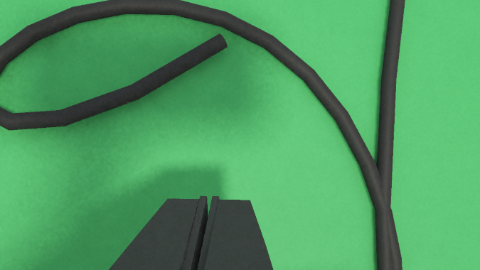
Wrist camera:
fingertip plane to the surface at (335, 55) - 2.1 in
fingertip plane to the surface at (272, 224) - 0.9 in
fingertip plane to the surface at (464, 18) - 2.6 in
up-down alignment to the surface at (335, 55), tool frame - up: 0.7 in
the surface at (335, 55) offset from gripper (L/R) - right: 1.1 in
